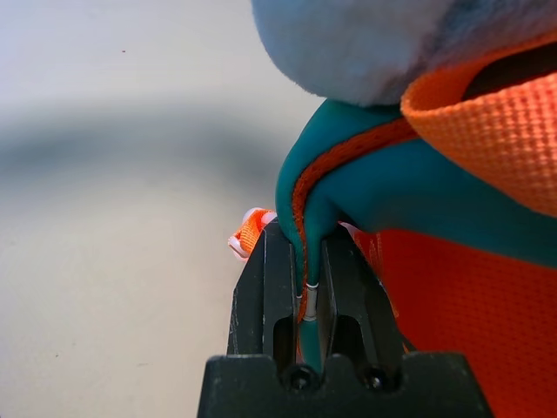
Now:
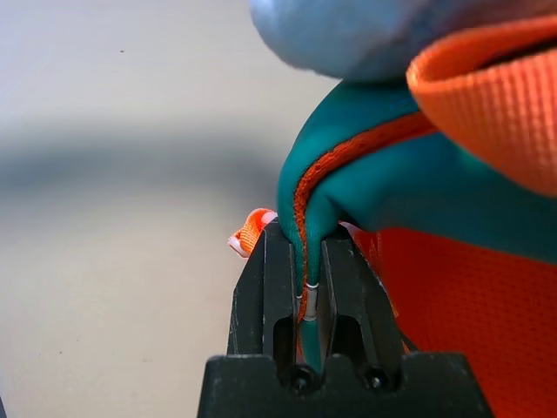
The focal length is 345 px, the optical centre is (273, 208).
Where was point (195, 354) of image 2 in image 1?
[193, 357]
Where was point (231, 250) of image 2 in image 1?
[231, 250]
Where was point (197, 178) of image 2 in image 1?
[196, 180]
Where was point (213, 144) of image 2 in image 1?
[213, 145]
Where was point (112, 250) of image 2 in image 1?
[110, 251]
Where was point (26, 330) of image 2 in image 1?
[22, 332]
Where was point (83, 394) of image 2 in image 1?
[80, 397]
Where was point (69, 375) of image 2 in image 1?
[65, 378]
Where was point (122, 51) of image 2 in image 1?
[122, 52]
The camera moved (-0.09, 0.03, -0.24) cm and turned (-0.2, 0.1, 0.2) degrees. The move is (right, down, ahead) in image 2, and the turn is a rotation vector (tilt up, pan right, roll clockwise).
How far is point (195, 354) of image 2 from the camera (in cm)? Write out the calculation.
In image 1: (193, 357)
Lens distortion: small
Corrected for the turn = (193, 357) rotated by (0.2, -0.1, -0.2) degrees = (193, 356)
Shift in x = 193 - 195 = -2 px, too small to triangulate
Depth ≈ 23.1 cm
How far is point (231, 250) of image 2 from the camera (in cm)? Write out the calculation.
In image 1: (231, 250)
Lens distortion: small
Corrected for the turn = (231, 250) rotated by (0.2, -0.1, -0.2) degrees = (231, 249)
Shift in y = 249 - 250 = -1 px, too small to triangulate
Depth ≈ 29.7 cm
